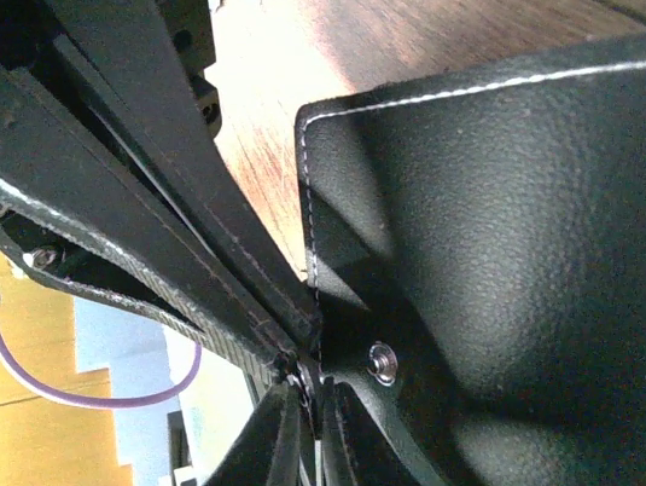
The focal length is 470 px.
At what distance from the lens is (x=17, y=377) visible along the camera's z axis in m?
0.31

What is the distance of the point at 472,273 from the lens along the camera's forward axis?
7.4 cm

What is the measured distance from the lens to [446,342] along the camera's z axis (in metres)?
0.08

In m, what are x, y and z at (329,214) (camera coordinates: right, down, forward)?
(0.001, -0.006, 0.103)

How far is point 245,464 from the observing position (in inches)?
2.40

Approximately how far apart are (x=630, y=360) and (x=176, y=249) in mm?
64

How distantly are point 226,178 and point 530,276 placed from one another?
51mm

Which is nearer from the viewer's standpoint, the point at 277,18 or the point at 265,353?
the point at 265,353

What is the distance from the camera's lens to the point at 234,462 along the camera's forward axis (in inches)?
2.43

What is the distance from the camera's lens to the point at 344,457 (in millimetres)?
67

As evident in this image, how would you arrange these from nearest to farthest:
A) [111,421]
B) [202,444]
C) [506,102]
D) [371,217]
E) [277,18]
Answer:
[506,102] → [371,217] → [277,18] → [202,444] → [111,421]

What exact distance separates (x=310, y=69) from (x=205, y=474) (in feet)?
1.83

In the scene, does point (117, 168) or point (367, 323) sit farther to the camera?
point (367, 323)

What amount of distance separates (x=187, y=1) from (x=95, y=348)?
3951mm

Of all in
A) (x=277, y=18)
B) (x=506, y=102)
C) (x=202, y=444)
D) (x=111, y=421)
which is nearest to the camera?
(x=506, y=102)

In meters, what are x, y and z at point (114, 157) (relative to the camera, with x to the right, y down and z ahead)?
(-0.034, -0.014, 0.075)

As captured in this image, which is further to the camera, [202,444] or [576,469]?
[202,444]

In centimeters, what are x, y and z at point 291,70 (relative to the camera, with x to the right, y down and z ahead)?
(-1.3, -7.0, 18.9)

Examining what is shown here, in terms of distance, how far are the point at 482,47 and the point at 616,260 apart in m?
0.06

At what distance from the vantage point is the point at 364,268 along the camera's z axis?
9.7cm

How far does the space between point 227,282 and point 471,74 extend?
49 millimetres

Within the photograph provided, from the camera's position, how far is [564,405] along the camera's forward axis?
6.6 centimetres

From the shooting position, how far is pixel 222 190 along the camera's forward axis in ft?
0.27
